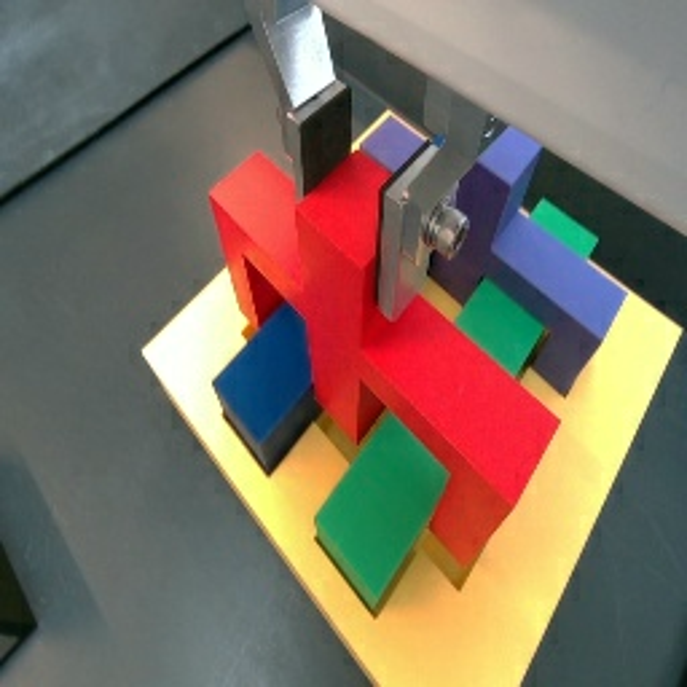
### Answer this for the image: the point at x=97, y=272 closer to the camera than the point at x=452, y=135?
No.

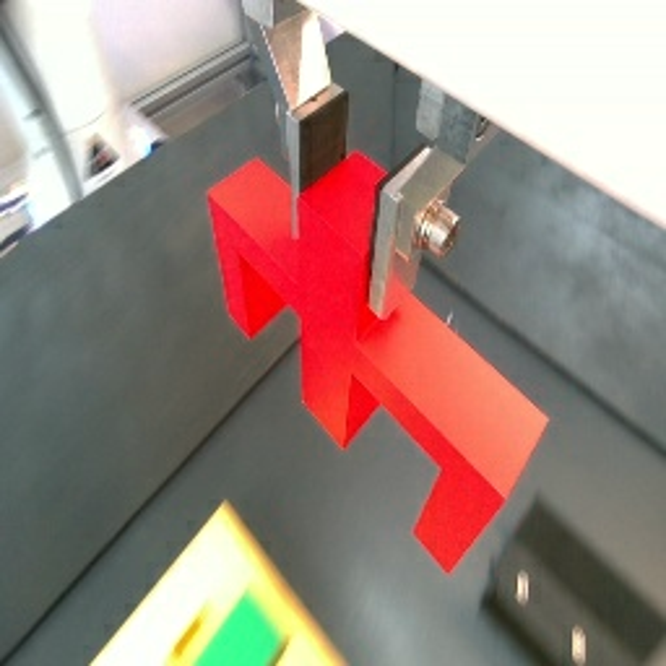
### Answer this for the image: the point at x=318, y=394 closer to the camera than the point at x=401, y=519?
Yes.

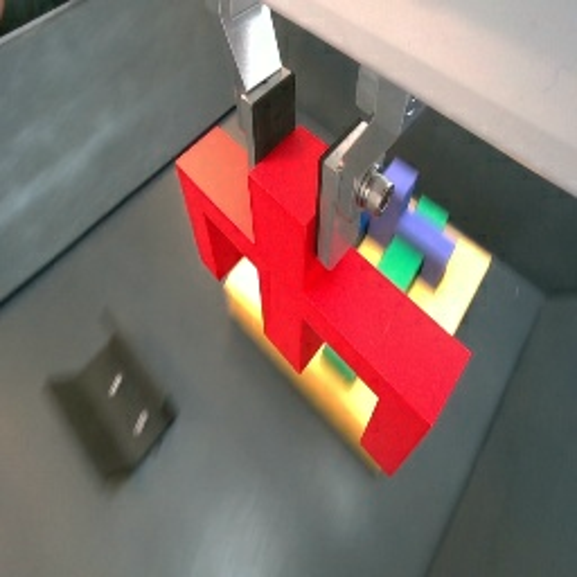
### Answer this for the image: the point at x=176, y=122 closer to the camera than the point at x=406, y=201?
No.

